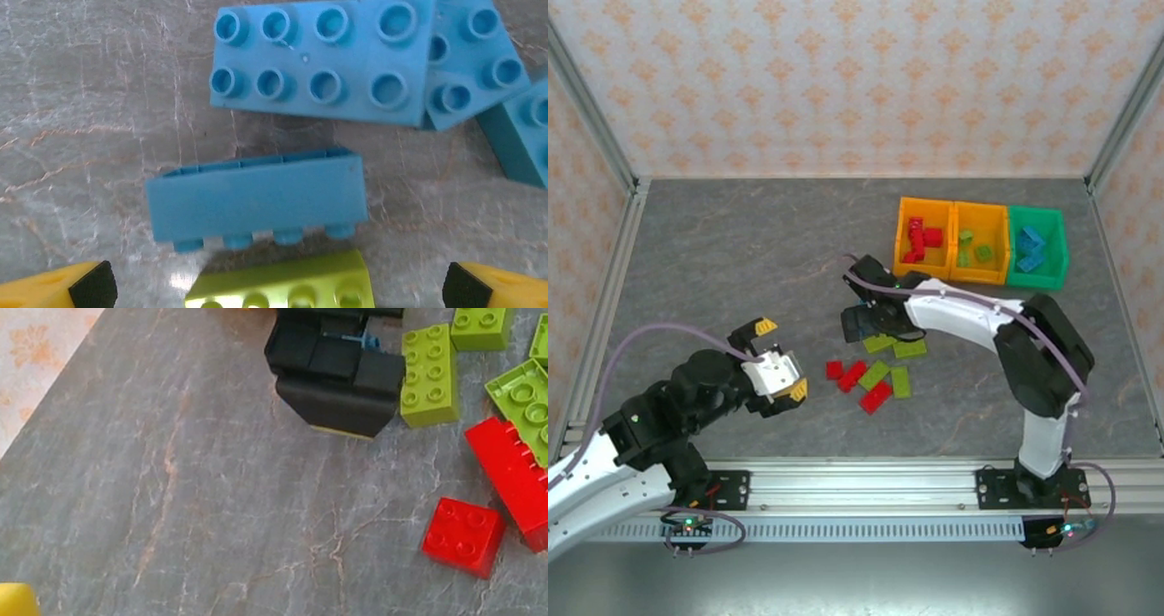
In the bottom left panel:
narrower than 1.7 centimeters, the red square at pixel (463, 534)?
no

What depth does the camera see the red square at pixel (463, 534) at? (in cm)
Its depth is about 26.5 centimeters.

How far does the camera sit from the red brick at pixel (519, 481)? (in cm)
About 25.2 centimeters from the camera.

